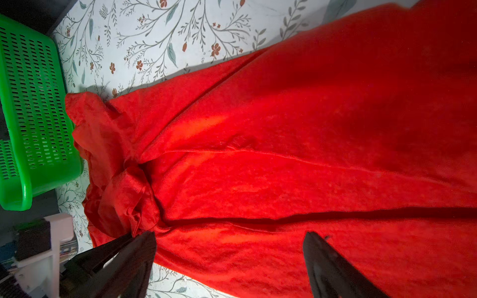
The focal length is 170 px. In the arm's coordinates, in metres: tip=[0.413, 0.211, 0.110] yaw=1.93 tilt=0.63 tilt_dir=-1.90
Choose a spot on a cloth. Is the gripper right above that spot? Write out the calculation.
Cloth: at (320, 134)
Going straight down, the gripper lands at: (272, 189)
Error right in the picture ≈ 0.043 m
Error up in the picture ≈ 0.054 m
Picture right, in the arm's axes = (cos(yaw), sin(yaw)) = (cos(1.93), sin(1.93)) = (-0.352, 0.936)
Picture up, in the arm's axes = (-sin(yaw), cos(yaw)) = (-0.936, -0.352)
Move = error right · picture right + error up · picture up = 0.043 · (-0.352, 0.936) + 0.054 · (-0.936, -0.352) = (-0.066, 0.021) m
Goal = tip + move = (0.413, 0.211) + (-0.066, 0.021) = (0.347, 0.232) m
Distance to move = √((-0.066)² + 0.021²) = 0.069 m
Lined up (within 0.02 m)? 0.069 ≥ 0.02, so no
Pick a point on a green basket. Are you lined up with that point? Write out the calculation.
Green basket: at (40, 162)
Going straight down, the gripper lands at: (272, 189)
Error right in the picture ≈ -0.420 m
Error up in the picture ≈ 0.003 m
Picture right, in the arm's axes = (cos(yaw), sin(yaw)) = (cos(1.93), sin(1.93)) = (-0.352, 0.936)
Picture up, in the arm's axes = (-sin(yaw), cos(yaw)) = (-0.936, -0.352)
Move = error right · picture right + error up · picture up = -0.420 · (-0.352, 0.936) + 0.003 · (-0.936, -0.352) = (0.145, -0.394) m
Goal = tip + move = (0.413, 0.211) + (0.145, -0.394) = (0.558, -0.183) m
Distance to move = √(0.145² + (-0.394)²) = 0.420 m
Lined up (within 0.02 m)? 0.420 ≥ 0.02, so no
